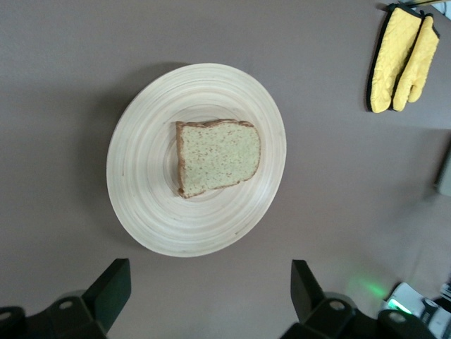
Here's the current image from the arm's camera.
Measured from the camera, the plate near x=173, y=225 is 43.2 centimetres away.
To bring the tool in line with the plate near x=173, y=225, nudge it left.
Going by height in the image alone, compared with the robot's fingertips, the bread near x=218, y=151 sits higher.
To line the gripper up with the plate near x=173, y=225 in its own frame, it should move 7.7 centimetres left and 4.5 centimetres down.
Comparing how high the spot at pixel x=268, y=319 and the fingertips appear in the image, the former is lower.
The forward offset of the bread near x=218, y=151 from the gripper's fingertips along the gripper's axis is 27.4 centimetres.
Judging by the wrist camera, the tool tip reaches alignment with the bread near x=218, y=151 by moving up.
